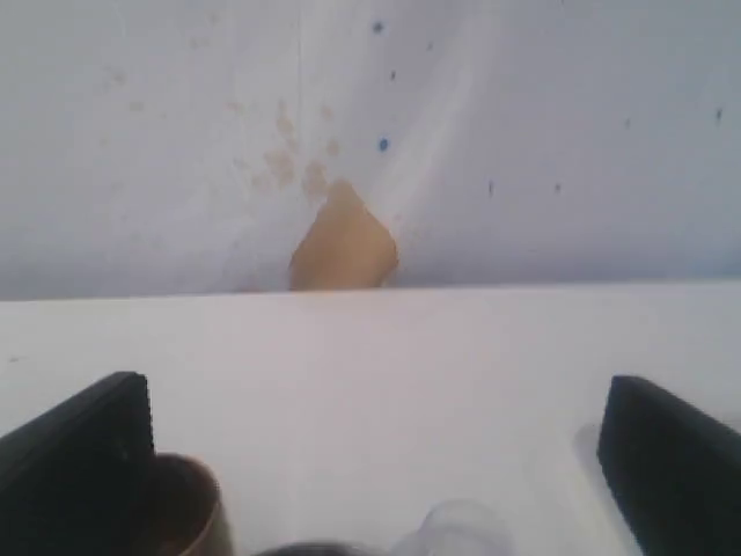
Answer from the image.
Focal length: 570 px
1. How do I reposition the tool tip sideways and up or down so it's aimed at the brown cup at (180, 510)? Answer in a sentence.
That's 89 millimetres left and 132 millimetres down.
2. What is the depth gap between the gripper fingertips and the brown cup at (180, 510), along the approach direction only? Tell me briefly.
The brown cup at (180, 510): 106 millimetres.
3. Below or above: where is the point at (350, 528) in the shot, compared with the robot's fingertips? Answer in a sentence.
In the shot, the point at (350, 528) is below the robot's fingertips.
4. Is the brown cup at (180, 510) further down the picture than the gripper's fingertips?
Yes.
